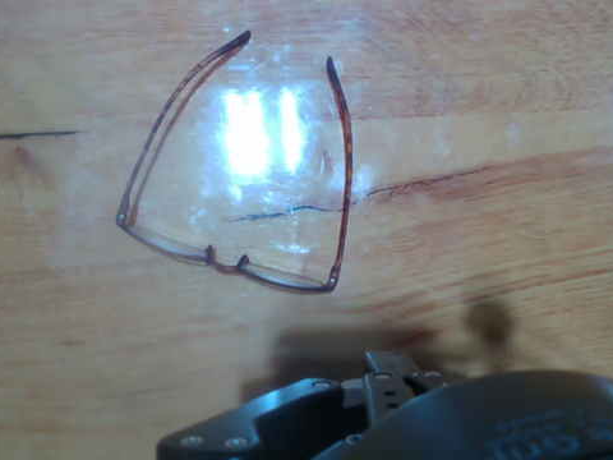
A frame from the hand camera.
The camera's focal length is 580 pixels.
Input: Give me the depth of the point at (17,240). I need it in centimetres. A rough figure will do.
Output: 35 cm
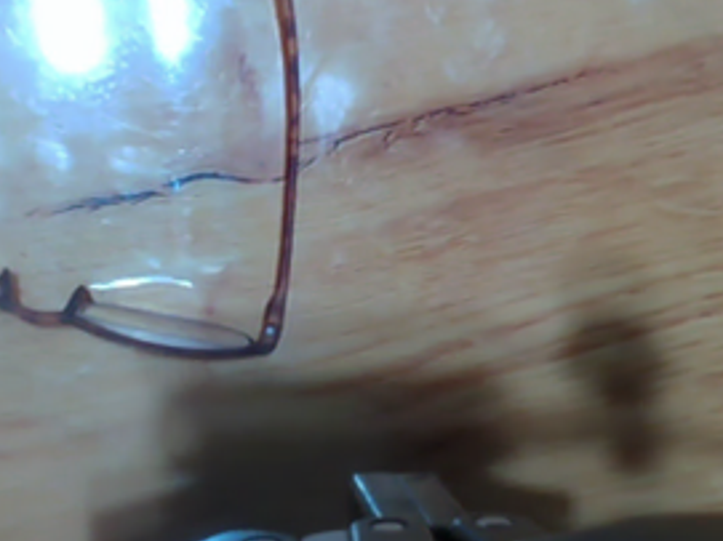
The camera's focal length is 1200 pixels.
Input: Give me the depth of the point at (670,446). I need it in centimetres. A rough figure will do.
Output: 37 cm
